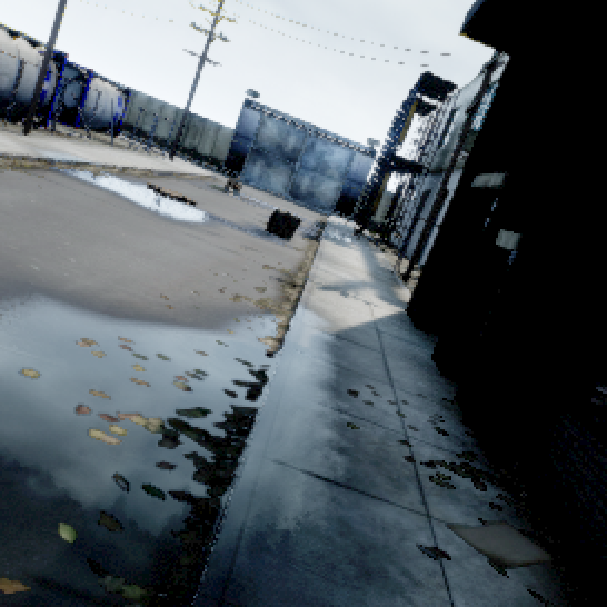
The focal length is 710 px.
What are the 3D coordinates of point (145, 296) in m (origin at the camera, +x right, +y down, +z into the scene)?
(-2.09, -0.08, 9.68)

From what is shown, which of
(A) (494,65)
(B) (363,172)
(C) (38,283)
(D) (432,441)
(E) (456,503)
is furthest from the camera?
(B) (363,172)

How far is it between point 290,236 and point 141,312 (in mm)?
16419

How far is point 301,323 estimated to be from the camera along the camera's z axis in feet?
35.2

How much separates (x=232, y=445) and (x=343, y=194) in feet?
183

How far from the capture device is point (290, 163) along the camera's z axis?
60336mm

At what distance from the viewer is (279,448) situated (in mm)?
5610

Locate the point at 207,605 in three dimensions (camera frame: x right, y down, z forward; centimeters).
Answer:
(-45, 145, 336)

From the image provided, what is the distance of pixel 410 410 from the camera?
26.8ft

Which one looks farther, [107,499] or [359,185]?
[359,185]

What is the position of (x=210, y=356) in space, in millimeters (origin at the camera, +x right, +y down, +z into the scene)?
(-1037, 608, 8067)

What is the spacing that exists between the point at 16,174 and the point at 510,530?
1391 cm

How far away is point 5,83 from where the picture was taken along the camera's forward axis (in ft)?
81.4

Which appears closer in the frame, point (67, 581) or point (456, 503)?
point (67, 581)

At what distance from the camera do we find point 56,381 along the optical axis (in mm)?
5870

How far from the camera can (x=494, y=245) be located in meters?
10.6

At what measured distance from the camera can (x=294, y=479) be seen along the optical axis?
5.14 metres

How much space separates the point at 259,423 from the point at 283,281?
9618 millimetres

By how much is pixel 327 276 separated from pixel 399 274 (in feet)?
29.5

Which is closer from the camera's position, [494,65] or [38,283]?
[38,283]

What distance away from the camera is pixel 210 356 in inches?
318

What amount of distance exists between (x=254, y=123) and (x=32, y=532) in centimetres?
5833

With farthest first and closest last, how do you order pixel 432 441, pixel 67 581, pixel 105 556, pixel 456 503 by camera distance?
pixel 432 441, pixel 456 503, pixel 105 556, pixel 67 581
